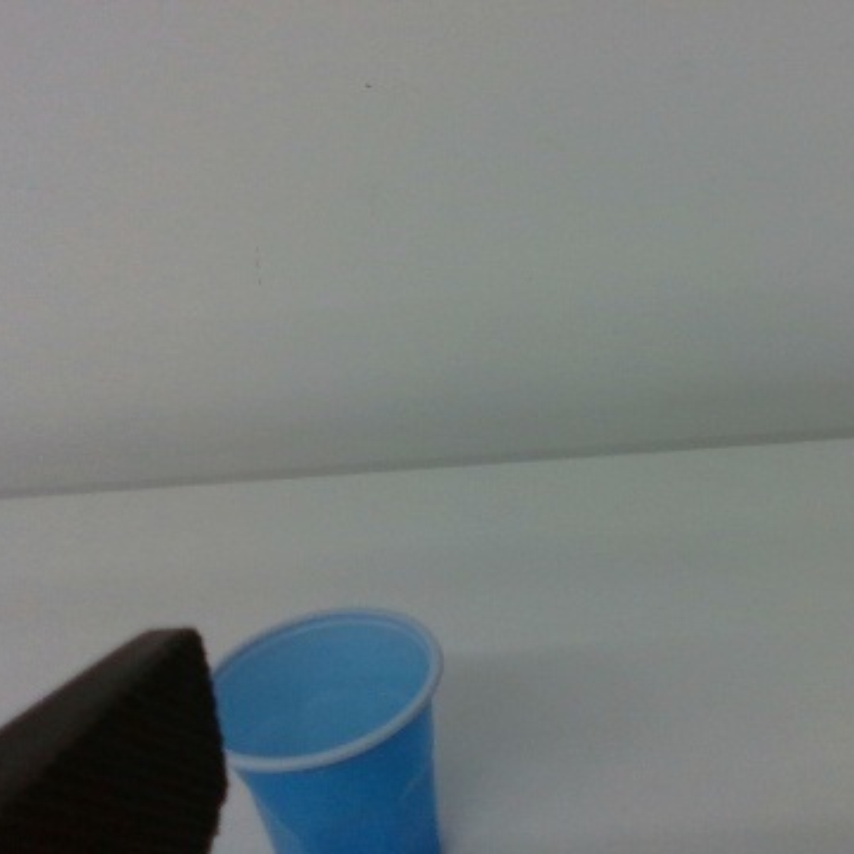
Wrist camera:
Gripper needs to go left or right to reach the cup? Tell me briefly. Hmm, left.
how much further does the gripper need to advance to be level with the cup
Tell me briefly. 20.6 centimeters from the fingertips.
